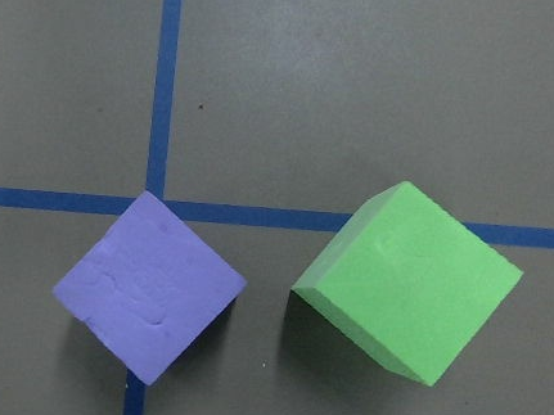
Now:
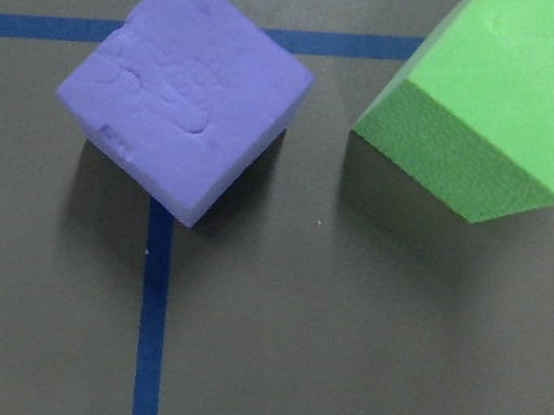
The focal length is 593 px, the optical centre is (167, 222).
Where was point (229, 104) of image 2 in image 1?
[181, 303]
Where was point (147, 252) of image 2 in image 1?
[126, 386]
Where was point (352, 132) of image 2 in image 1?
[292, 291]
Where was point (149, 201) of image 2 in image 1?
hidden
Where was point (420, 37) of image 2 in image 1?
[349, 213]
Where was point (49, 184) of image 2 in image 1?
[50, 328]
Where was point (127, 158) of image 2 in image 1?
[105, 343]
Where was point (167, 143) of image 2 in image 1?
[134, 332]
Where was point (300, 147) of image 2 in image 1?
[250, 302]
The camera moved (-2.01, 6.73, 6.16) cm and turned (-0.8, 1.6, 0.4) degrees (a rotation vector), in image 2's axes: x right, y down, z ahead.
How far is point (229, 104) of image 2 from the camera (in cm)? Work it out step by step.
In image 1: (181, 303)
Lens distortion: small
With the camera's turn undone = (181, 303) rotated by (0.8, -1.6, -0.4) degrees = (165, 295)
Disparity in y = 295 − 104 = 191 px
Pixels from centre = 295 − 222 = 73 px
Depth = (focal length × move down − pixels from centre × move ahead) / disparity = (593 × 6.73 − 73 × 6.16) / 191 = (3990.89 − 449.68) / 191 = 3541.21 / 191 = 18.5 cm
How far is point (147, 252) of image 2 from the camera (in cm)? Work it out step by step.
In image 1: (126, 386)
Lens distortion: small
With the camera's turn undone = (126, 386) rotated by (0.8, -1.6, -0.4) degrees = (111, 378)
Disparity in y = 378 − 252 = 126 px
Pixels from centre = 378 − 222 = 156 px
Depth = (focal length × move down − pixels from centre × move ahead) / disparity = (593 × 6.73 − 156 × 6.16) / 126 = (3990.89 − 960.96) / 126 = 3029.93 / 126 = 24.0 cm
